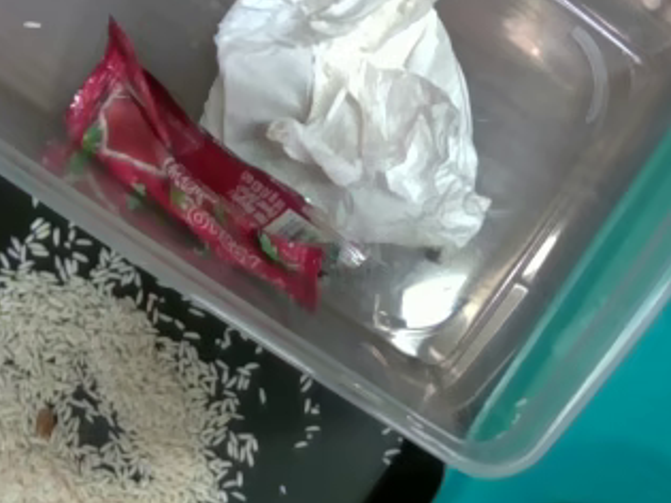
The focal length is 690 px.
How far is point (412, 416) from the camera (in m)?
0.202
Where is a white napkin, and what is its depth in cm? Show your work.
Pixel: (339, 99)
Edges: (221, 61), (465, 83)
Size in pixels = sqrt((465 - 221)^2 + (83 - 61)^2) = 245 px
True size: about 9.2 cm
Depth = focal length * true size / size in pixels = 690 * 9.2 / 245 = 25.9 cm
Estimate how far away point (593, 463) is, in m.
0.307
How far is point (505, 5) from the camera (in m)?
0.284
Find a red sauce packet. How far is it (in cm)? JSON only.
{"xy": [131, 128], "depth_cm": 25.6}
